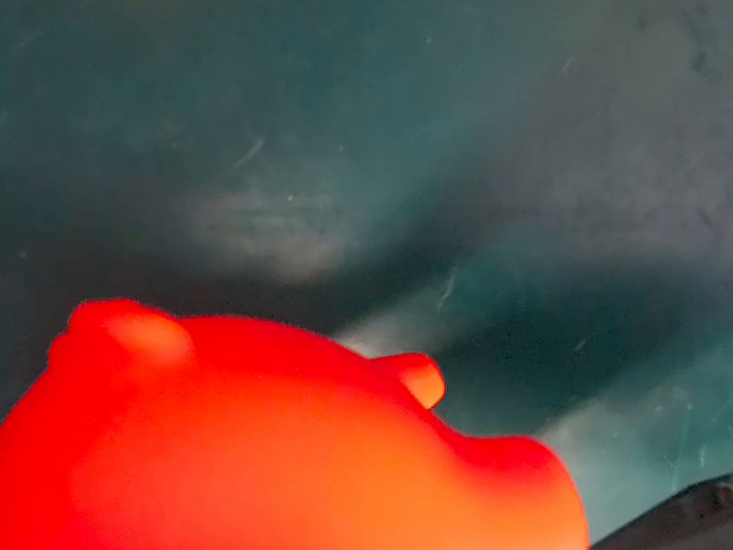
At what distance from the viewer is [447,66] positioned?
0.595 feet

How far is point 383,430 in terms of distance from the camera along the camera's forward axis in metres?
0.10

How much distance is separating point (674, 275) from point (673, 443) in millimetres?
60

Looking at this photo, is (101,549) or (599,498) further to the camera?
(599,498)

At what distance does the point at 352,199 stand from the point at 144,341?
0.09m

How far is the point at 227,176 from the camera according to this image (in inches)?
6.25

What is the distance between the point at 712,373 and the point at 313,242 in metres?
0.16

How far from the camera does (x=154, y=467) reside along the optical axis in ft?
0.29

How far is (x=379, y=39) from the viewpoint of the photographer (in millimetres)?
171

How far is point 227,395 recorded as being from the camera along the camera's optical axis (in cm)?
9.5

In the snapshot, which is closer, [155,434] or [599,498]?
[155,434]

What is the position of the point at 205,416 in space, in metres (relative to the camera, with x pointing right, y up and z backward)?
(-0.025, -0.021, -0.092)

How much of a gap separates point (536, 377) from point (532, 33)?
0.311 feet

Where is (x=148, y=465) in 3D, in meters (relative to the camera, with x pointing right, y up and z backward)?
(-0.033, -0.027, -0.088)

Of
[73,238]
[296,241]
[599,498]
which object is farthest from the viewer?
[599,498]

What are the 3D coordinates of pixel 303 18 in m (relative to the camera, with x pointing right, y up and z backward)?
(-0.017, 0.057, -0.161)

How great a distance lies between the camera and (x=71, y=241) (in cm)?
14.3

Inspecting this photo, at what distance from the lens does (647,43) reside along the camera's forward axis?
0.684 ft

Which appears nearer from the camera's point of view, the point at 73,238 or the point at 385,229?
the point at 73,238

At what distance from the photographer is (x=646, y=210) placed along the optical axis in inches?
8.73

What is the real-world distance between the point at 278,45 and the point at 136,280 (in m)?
0.06

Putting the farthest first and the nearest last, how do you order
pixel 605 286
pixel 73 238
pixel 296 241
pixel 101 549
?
pixel 605 286 → pixel 296 241 → pixel 73 238 → pixel 101 549
